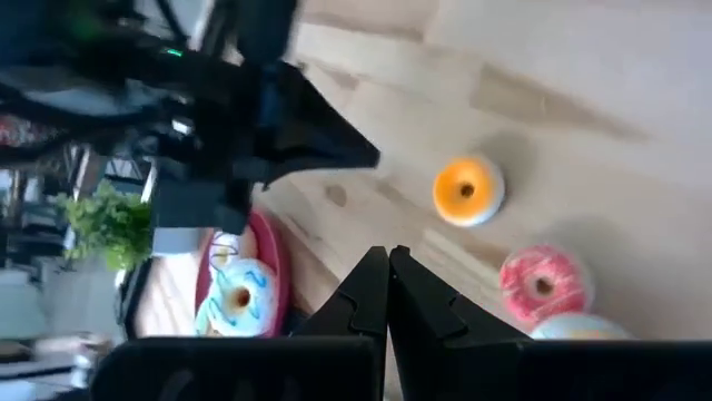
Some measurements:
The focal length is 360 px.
Reading the image from its top edge downward, does the orange donut near (467, 191) come before the pink donut near (540, 283)?
a) yes
b) no
Answer: a) yes
Which way should the orange donut near (467, 191) slide to reach the nearer side edge of the photo, right or left?
a) right
b) left
Answer: a) right
